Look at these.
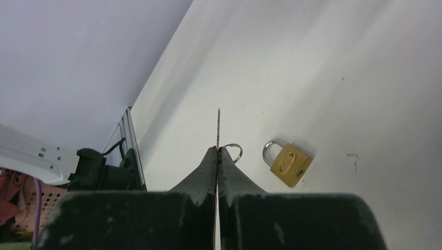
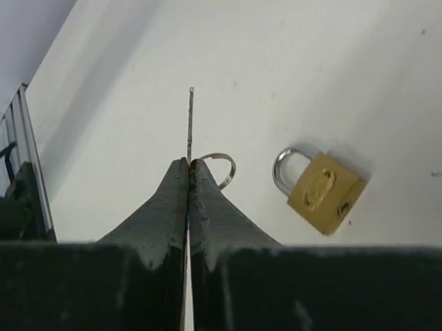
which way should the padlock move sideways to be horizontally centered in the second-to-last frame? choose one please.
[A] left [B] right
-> [A]
